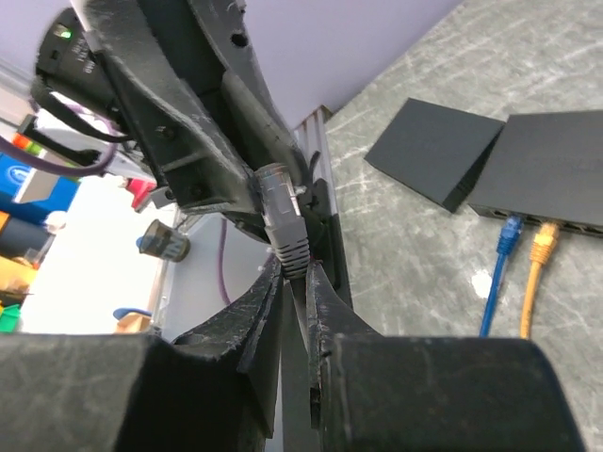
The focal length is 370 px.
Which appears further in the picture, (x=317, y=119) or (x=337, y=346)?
(x=317, y=119)

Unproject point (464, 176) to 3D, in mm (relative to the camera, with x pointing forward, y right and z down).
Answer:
(370, 156, -47)

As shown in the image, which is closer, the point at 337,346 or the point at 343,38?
the point at 337,346

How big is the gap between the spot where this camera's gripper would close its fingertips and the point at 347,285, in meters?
0.313

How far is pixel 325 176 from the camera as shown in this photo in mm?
595

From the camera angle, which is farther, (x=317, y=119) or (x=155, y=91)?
(x=317, y=119)

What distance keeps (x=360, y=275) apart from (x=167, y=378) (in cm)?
42.1

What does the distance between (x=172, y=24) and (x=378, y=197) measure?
1.164 feet

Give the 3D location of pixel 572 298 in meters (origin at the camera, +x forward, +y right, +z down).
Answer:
(0.275, 0.198, 0.056)

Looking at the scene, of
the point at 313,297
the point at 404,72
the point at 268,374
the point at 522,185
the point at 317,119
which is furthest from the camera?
the point at 317,119

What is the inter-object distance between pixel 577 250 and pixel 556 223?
2.5 cm

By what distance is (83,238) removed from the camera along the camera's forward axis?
1785 mm

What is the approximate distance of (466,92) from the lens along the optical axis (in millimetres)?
449

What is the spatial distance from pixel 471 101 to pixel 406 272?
0.723ft

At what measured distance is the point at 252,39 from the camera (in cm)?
61.3

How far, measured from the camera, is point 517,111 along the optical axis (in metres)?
0.384

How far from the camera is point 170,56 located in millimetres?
165

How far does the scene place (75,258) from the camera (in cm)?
179.7

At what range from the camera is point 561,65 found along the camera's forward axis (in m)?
0.370

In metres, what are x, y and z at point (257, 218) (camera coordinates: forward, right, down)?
(0.428, -0.059, -0.006)

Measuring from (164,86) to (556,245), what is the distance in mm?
309

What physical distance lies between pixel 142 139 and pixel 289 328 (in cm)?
12.6

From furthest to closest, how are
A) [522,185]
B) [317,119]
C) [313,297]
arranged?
[317,119] > [522,185] > [313,297]

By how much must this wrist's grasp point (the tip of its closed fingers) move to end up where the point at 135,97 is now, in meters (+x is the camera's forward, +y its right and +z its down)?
(0.019, -0.074, -0.076)

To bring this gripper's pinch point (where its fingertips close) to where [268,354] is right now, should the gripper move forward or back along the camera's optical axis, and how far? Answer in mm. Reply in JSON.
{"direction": "back", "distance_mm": 80}

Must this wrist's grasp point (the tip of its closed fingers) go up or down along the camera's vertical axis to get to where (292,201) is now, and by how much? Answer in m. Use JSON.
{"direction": "up", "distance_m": 0.026}

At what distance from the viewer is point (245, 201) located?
13.0 centimetres
